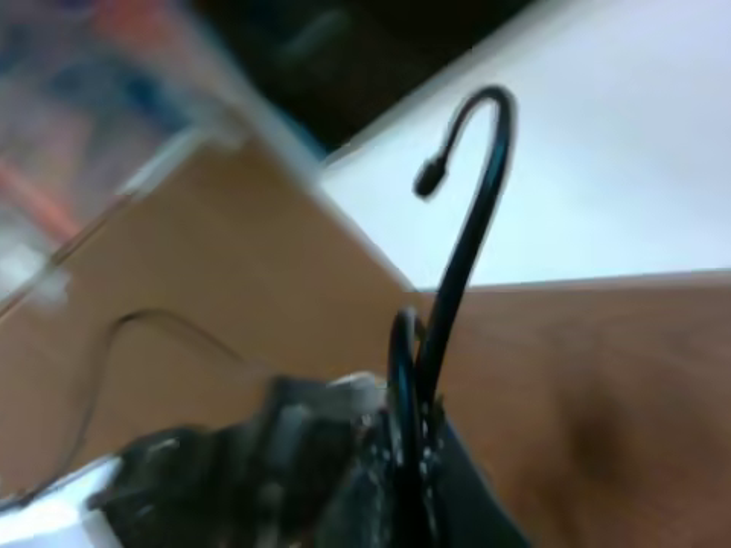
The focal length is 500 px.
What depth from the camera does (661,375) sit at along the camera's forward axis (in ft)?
1.747

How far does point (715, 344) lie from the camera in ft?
1.666

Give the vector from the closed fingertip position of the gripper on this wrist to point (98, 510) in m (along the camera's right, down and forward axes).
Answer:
(-0.168, 0.110, 0.214)

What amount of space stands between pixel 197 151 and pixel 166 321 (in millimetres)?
357

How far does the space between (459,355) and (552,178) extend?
360mm

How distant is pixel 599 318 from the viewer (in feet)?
2.189

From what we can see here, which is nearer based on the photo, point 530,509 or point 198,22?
point 530,509

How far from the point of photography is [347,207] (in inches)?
44.12

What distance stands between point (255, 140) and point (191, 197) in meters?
0.191

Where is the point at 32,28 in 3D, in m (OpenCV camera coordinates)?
(-0.633, -0.470, 0.972)

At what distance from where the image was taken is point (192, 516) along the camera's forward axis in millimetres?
313

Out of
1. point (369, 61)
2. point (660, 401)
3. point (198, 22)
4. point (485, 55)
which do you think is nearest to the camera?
point (660, 401)

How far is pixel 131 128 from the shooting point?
3.343ft

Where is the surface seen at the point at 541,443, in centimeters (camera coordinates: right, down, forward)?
(21.5, 20.7, 59.0)

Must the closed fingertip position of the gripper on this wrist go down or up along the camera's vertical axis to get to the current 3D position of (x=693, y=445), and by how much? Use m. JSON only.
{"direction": "down", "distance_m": 0.130}

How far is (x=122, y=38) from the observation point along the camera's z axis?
103.0 centimetres

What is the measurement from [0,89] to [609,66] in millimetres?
1041

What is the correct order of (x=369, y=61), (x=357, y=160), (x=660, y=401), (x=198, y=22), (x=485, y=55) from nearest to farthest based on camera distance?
(x=660, y=401) → (x=485, y=55) → (x=369, y=61) → (x=357, y=160) → (x=198, y=22)

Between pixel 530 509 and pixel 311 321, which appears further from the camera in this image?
pixel 311 321

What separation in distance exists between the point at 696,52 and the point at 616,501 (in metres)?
0.426

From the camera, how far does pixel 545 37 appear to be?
499mm

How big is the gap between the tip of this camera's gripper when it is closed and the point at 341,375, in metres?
1.065

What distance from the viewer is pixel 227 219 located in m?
1.062

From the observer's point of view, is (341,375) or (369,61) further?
(341,375)

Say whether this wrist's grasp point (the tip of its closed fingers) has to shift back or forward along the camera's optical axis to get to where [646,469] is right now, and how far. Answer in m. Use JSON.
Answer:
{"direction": "forward", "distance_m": 0.376}

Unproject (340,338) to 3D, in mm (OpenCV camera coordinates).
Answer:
(-56, 149, 1144)

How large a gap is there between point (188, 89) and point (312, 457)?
96.6 centimetres
